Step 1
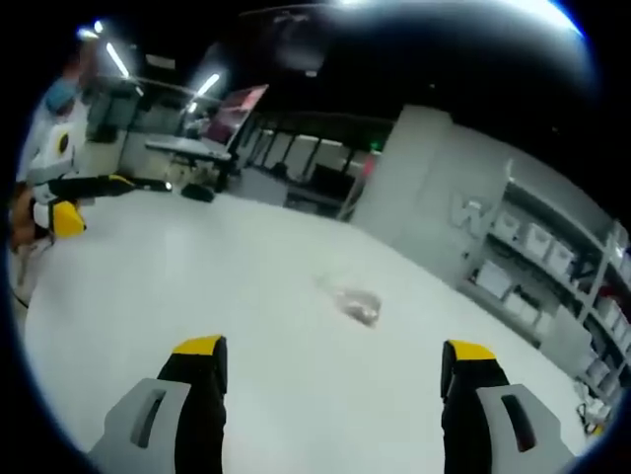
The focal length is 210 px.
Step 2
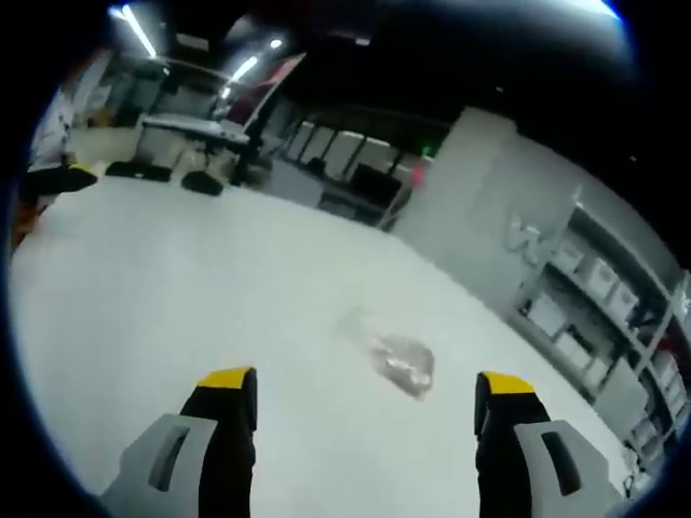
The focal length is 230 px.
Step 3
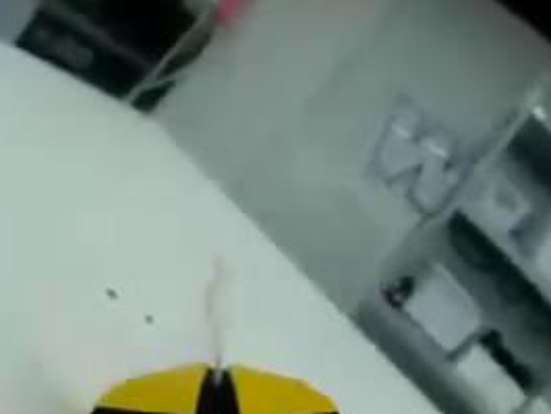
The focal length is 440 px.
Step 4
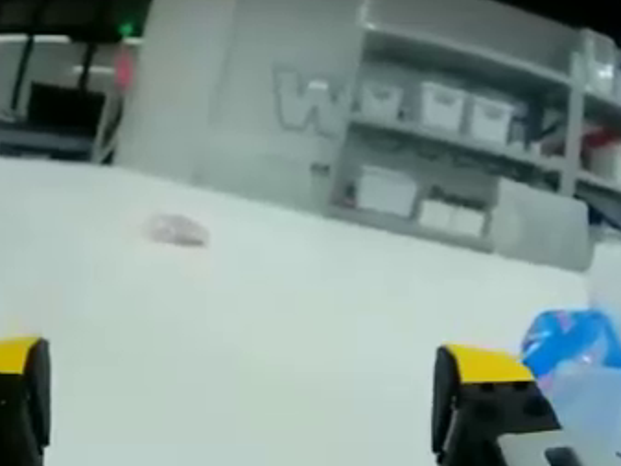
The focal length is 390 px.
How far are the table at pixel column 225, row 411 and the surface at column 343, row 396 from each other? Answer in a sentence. The straight-line distance between the table at pixel column 225, row 411 and the surface at column 343, row 396 is 3.0 inches.
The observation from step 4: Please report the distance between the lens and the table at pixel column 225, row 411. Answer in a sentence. The table at pixel column 225, row 411 is at a depth of 7.1 inches.
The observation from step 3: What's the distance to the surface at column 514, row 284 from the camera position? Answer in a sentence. The camera's distance to the surface at column 514, row 284 comes out to 93.4 inches.
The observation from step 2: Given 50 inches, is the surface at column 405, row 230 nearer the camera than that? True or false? False.
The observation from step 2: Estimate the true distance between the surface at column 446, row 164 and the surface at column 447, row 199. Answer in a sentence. From the surface at column 446, row 164 to the surface at column 447, row 199 it is 18.4 inches.
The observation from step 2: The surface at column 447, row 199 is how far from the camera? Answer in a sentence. The camera sees the surface at column 447, row 199 at a depth of 99.2 inches.
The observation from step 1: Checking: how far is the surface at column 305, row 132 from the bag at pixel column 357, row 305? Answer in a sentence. The distance separating the surface at column 305, row 132 and the bag at pixel column 357, row 305 is roughly 183.0 inches.
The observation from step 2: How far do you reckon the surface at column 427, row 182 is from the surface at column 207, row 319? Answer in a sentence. The 3D distance between the surface at column 427, row 182 and the surface at column 207, row 319 comes to 114.8 inches.
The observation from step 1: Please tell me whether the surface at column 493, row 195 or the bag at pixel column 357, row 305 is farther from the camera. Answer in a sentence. Of the surface at column 493, row 195 and the bag at pixel column 357, row 305, the more distant from the viewpoint is the surface at column 493, row 195.
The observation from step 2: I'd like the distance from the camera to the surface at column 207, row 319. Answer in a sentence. From the look of it, the surface at column 207, row 319 is 6.4 inches from the camera.
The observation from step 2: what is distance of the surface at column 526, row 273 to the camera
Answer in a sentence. The estimated depth of the surface at column 526, row 273 from the camera is 81.4 inches.
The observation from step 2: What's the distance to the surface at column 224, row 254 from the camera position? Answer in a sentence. Along the camera's viewing axis, the surface at column 224, row 254 is 10.2 inches out.
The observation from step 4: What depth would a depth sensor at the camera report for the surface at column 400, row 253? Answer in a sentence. In camera coordinates, the surface at column 400, row 253 has a depth of 33.7 inches.
